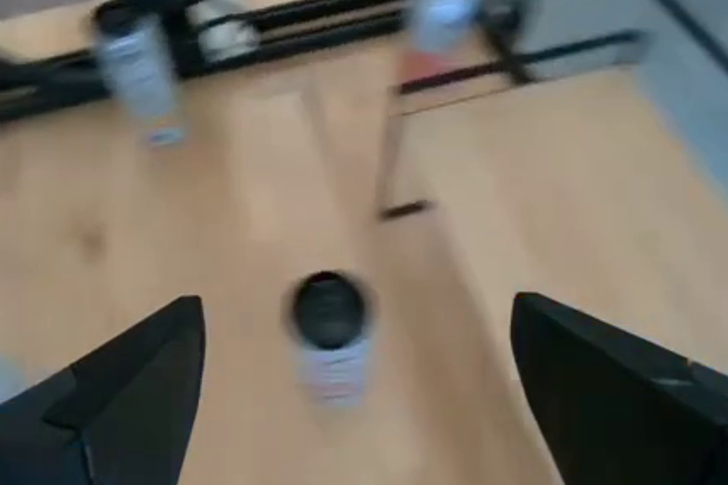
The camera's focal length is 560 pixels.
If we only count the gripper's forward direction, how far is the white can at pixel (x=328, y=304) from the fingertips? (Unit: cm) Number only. 21.8
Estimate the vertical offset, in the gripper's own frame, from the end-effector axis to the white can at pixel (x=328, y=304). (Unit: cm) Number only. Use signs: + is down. 10.8
